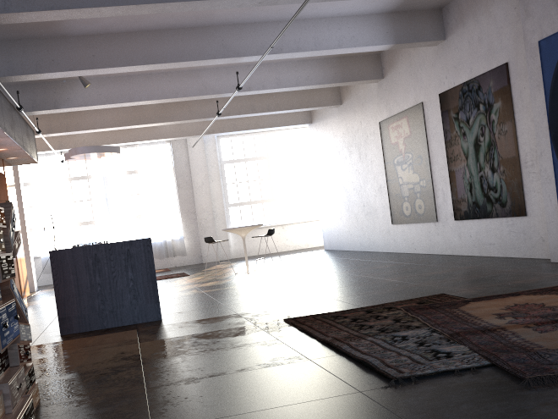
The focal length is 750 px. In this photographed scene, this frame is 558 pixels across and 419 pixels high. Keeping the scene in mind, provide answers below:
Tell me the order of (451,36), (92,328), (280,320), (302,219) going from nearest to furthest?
1. (280,320)
2. (92,328)
3. (451,36)
4. (302,219)

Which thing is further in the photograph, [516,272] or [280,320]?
[516,272]

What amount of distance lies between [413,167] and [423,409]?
10.8 meters

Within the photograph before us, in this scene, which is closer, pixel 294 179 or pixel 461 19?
pixel 461 19

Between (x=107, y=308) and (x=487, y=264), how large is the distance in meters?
5.07

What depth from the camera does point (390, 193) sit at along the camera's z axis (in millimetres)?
15259

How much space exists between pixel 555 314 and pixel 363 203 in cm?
1169

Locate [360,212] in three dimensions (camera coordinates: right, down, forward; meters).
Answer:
(1.89, 0.08, 17.30)

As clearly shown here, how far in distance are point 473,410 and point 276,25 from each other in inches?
353

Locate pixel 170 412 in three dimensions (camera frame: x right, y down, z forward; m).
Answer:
(-0.59, 1.11, 4.05)

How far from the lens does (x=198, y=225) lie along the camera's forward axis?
73.5ft

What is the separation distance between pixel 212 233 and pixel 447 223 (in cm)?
1086

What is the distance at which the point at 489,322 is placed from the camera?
17.8 ft

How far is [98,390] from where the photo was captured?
16.2ft

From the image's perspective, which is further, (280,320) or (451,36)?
(451,36)

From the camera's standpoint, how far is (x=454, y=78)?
11.9 m

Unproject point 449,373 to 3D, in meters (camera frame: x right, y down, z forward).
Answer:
(0.94, 0.91, 4.10)

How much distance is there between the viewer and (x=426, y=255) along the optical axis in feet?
44.1

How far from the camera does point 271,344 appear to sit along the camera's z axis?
5.85 meters

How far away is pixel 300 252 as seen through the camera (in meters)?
20.9

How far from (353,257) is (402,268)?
4.22 metres

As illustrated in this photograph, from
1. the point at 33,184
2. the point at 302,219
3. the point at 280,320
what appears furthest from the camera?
the point at 302,219

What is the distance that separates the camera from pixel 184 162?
22485mm
